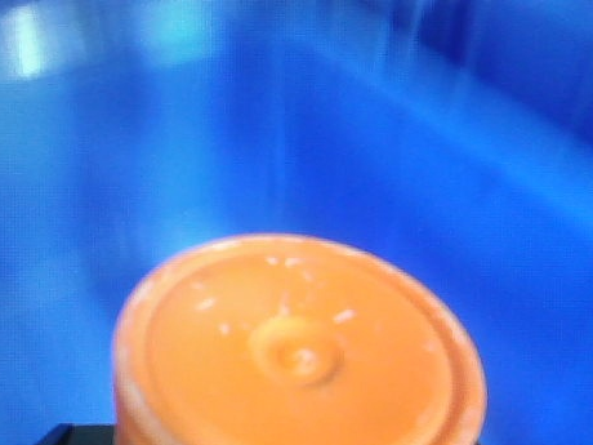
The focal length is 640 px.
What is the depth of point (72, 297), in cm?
42.5
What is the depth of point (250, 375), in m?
0.081
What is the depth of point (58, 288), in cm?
43.1
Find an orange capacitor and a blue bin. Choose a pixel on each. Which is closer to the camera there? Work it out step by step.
Orange capacitor: pixel (297, 388), depth ≈ 8.0 cm
Blue bin: pixel (34, 194), depth ≈ 39.4 cm
Depths: 8.0 < 39.4
Answer: orange capacitor
